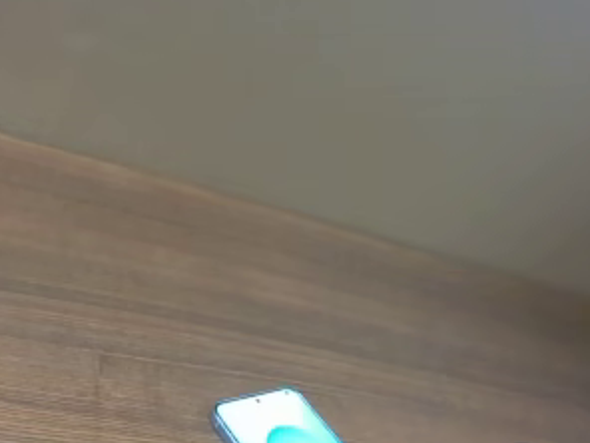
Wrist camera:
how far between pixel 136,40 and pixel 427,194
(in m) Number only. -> 0.358
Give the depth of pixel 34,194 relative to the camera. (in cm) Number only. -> 49.2
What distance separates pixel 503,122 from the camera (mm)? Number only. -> 718
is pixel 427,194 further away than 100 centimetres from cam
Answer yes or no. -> no
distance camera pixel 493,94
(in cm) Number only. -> 69.7
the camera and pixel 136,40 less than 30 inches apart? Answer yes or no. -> yes
